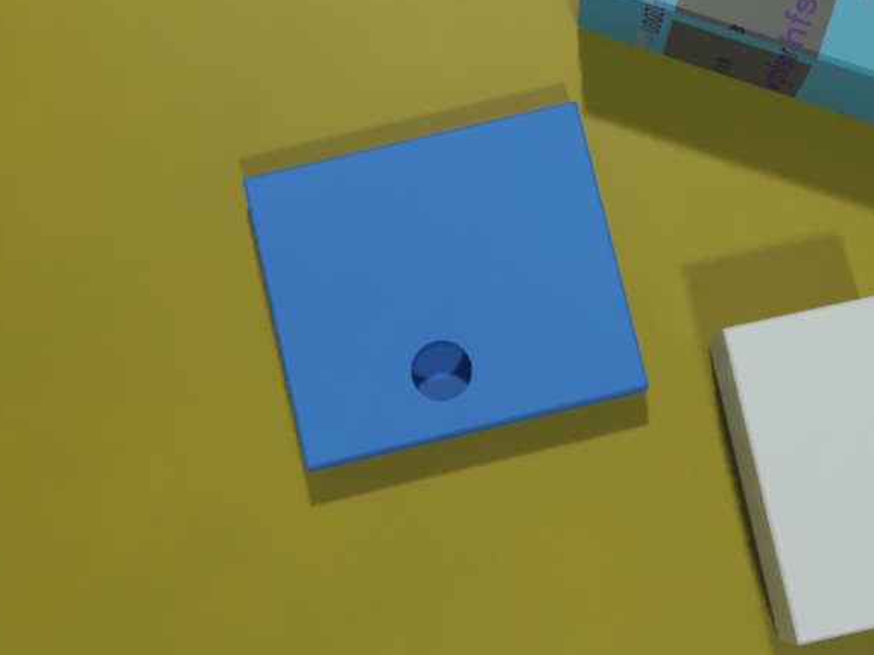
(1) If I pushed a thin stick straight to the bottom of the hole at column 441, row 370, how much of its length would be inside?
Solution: Around 0.7cm.
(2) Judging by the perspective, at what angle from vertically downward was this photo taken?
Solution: Around 9 deg.
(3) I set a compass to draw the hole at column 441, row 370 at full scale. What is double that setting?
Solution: Around 1.1cm.
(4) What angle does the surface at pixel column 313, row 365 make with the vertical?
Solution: Around 90 deg.
